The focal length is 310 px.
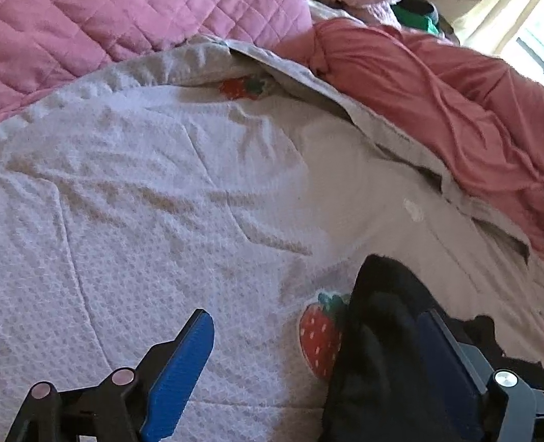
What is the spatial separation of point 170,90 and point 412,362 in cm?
31.9

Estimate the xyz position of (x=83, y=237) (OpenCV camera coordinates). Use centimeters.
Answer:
(-11.4, 0.8, 16.4)

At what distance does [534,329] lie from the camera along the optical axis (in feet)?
0.983

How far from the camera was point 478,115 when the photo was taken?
0.444 m

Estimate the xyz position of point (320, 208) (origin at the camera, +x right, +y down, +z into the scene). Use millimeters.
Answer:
(43, -12, 278)

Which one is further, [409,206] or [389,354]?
[409,206]

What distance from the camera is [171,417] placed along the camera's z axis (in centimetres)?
7.2

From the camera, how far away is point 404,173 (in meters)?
0.403

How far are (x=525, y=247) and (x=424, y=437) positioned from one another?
45.7 centimetres

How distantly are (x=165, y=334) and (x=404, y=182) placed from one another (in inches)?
13.90

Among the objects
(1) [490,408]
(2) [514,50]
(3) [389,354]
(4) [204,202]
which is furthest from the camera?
(2) [514,50]

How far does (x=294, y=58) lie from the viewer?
521 millimetres

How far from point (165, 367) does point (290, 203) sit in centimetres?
20.1

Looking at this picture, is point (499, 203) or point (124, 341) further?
point (499, 203)

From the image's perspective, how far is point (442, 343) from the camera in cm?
8.1

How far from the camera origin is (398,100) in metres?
0.470

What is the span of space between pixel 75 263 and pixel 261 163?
0.600ft

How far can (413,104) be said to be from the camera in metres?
0.461

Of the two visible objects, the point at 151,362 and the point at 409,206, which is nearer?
the point at 151,362

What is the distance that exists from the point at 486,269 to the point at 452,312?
0.141 meters

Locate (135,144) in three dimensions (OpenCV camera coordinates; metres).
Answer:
(-0.109, -0.060, 0.228)

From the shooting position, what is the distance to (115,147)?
21.6 cm

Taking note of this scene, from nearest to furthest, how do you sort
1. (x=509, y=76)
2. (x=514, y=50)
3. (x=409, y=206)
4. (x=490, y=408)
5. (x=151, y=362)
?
(x=490, y=408) < (x=151, y=362) < (x=409, y=206) < (x=509, y=76) < (x=514, y=50)
